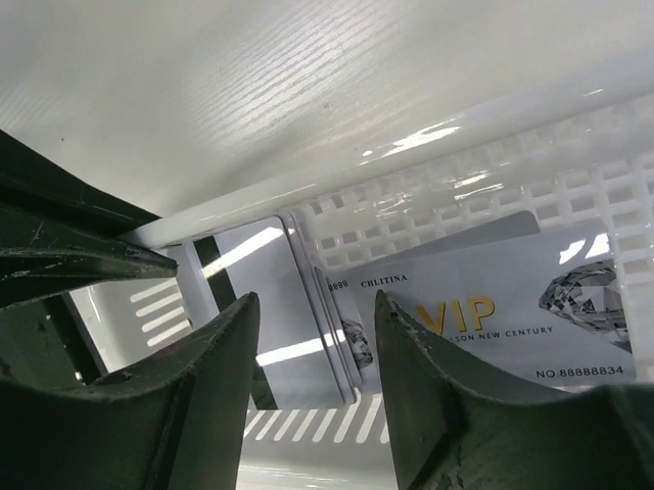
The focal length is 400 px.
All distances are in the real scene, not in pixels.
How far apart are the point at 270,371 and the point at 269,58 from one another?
14.6cm

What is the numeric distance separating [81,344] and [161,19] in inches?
8.13

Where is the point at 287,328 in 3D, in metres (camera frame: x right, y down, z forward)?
(-0.017, 0.034, 0.171)

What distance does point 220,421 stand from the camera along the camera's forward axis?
0.294 ft

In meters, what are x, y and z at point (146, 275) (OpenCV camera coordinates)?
(-0.072, 0.011, 0.158)

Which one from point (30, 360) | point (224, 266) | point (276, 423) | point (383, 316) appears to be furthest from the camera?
point (30, 360)

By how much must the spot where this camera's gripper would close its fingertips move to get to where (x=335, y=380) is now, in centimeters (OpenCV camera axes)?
(0.7, 3.6, 2.0)

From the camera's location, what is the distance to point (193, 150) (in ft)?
0.69

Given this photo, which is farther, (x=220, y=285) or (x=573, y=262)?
(x=220, y=285)

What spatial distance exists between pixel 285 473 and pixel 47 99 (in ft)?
0.86

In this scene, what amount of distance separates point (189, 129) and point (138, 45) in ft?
0.18

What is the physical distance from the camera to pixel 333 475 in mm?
216

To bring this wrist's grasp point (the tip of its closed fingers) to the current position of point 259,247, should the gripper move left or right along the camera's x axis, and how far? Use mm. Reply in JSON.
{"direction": "left", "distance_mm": 25}

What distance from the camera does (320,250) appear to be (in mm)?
160

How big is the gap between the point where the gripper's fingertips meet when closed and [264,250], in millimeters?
34

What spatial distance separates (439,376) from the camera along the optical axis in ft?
0.25

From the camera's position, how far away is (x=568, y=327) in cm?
13.2

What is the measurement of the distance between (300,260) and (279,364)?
0.163 ft

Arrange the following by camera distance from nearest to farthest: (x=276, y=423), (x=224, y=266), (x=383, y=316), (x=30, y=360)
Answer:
(x=383, y=316) < (x=224, y=266) < (x=276, y=423) < (x=30, y=360)

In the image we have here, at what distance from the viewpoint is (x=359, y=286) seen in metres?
0.16

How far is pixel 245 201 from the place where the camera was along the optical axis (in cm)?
13.1

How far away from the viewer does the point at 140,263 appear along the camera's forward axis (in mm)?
147

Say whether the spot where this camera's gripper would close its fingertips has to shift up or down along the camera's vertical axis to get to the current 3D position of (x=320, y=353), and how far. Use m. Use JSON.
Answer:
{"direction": "down", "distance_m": 0.024}

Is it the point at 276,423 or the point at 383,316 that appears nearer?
the point at 383,316

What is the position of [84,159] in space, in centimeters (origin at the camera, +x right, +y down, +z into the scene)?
(-14.4, -5.3, 23.6)

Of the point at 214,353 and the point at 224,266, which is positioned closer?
the point at 214,353

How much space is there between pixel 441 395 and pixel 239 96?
17.5 cm
